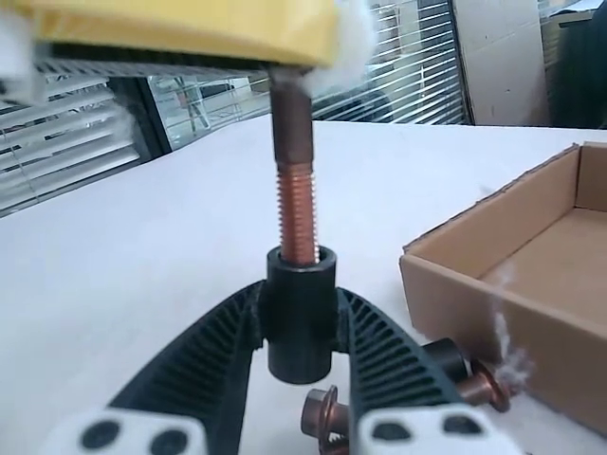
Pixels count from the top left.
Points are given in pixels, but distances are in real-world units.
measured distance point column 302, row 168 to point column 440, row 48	44 in
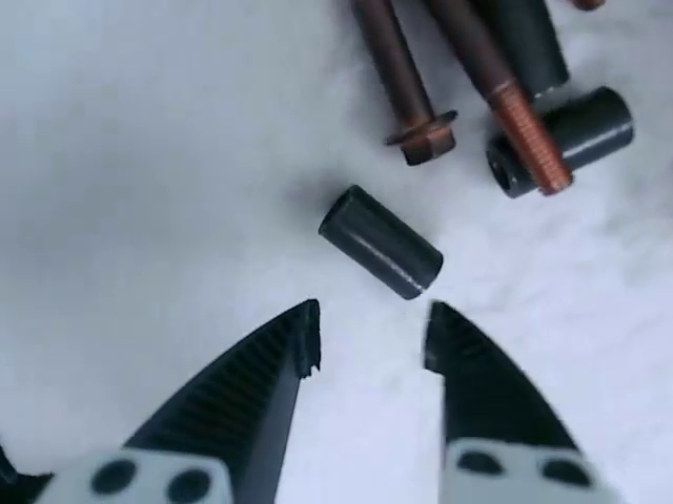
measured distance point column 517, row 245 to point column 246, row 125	4 in
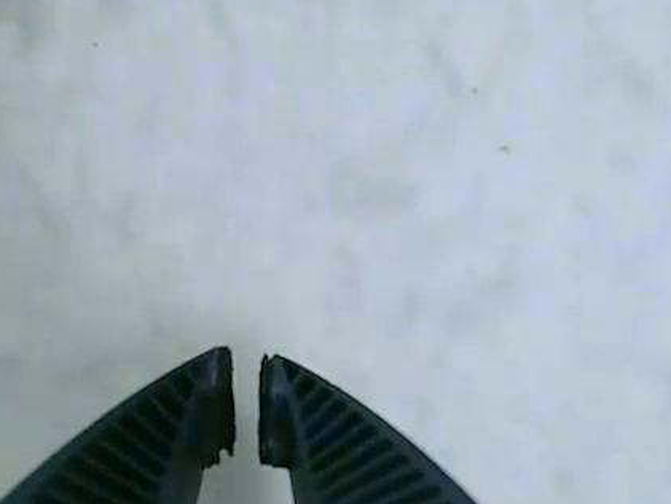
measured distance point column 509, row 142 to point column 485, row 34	1 in
